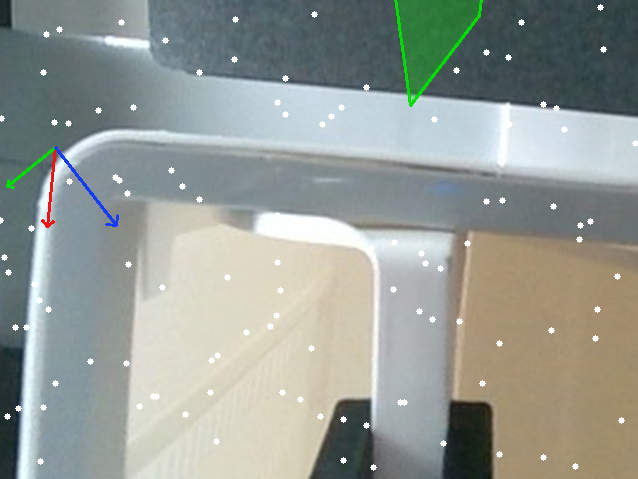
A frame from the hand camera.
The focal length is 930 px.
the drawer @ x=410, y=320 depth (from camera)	6.2 inches.
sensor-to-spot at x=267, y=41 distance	105.9 inches.
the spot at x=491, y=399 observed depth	7.9 inches.
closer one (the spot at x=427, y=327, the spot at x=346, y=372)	The spot at x=427, y=327.
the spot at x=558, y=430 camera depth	7.8 inches.
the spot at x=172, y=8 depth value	106.8 inches.
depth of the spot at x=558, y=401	7.8 inches.
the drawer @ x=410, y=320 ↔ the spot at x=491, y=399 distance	2.1 inches.
